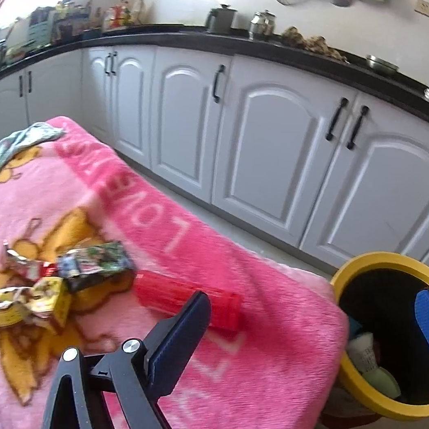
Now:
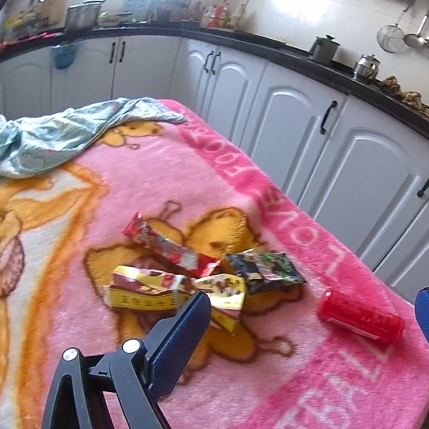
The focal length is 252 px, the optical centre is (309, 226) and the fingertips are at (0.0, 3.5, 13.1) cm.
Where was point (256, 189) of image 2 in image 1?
[102, 180]
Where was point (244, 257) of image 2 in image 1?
[71, 255]
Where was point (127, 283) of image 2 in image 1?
out of view
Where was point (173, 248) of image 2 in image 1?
[23, 263]
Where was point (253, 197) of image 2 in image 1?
[97, 189]
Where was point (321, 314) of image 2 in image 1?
[143, 302]
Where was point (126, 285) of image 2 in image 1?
out of view
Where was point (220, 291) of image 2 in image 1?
[44, 295]
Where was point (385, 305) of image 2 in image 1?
[231, 278]
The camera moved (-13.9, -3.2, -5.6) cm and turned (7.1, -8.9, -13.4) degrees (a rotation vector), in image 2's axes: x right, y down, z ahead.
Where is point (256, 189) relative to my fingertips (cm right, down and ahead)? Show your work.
Same point in image 1: (102, 180)
Lens distortion: too large to triangulate
Depth by eye ≈ 34.6 cm
Right of the camera ≈ -7.5 cm
Down from the camera ≈ -5.2 cm
Offset = (right, down, depth) − fingertips = (-7.5, -5.2, 34.6) − (0.0, 3.5, 13.1) = (-7.5, -8.7, 21.5) cm
Between the fingers? no
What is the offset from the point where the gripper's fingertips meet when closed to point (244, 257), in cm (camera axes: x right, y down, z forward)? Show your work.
Same point in image 1: (71, 255)
Lens distortion: too large to triangulate
Depth by eye ≈ 24.3 cm
Right of the camera ≈ -6.5 cm
Down from the camera ≈ 3.1 cm
Offset = (right, down, depth) − fingertips = (-6.5, 3.1, 24.3) − (0.0, 3.5, 13.1) = (-6.5, -0.4, 11.2) cm
Between the fingers? no
